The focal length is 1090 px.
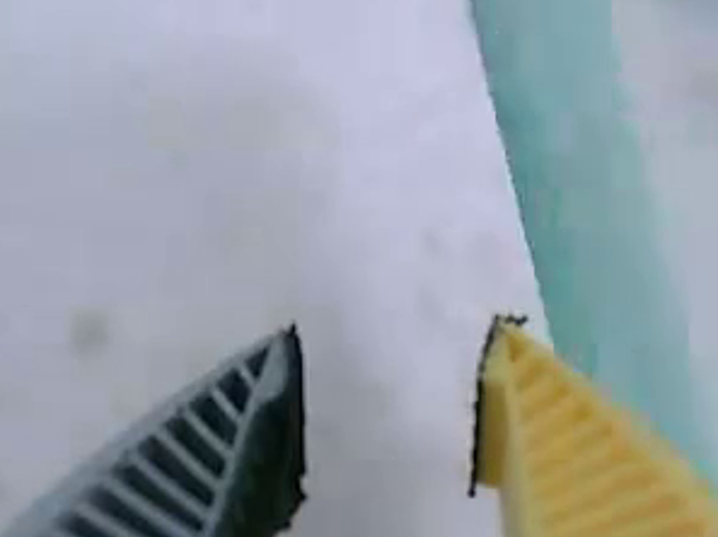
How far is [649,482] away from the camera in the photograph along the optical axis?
0.356 ft

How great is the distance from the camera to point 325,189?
0.877 ft

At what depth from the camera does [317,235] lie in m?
0.261

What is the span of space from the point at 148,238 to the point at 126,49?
0.195 feet

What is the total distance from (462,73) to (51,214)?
110 mm

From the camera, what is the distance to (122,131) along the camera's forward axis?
0.914 feet

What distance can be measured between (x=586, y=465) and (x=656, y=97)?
18.3 centimetres

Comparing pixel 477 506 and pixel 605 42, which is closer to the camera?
pixel 477 506

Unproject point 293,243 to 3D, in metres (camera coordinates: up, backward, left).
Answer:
(0.006, -0.261, 0.016)

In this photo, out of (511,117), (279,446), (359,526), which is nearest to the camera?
(279,446)

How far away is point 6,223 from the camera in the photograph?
0.268 meters

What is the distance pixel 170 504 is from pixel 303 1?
21.5 centimetres

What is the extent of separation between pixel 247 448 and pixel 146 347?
142mm

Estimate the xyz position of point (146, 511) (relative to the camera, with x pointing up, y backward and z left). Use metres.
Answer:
(-0.022, -0.100, 0.019)

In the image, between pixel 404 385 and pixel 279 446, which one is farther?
pixel 404 385

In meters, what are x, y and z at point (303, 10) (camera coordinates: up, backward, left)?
(0.070, -0.295, 0.015)

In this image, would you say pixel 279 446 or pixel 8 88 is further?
pixel 8 88

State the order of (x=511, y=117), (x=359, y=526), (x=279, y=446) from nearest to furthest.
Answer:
(x=279, y=446)
(x=359, y=526)
(x=511, y=117)

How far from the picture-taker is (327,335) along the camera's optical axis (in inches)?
9.82

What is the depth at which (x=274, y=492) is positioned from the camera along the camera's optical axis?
0.121 meters

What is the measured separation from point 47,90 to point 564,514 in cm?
21.9

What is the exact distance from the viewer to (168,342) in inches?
9.88

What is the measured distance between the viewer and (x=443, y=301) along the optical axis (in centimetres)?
25.2
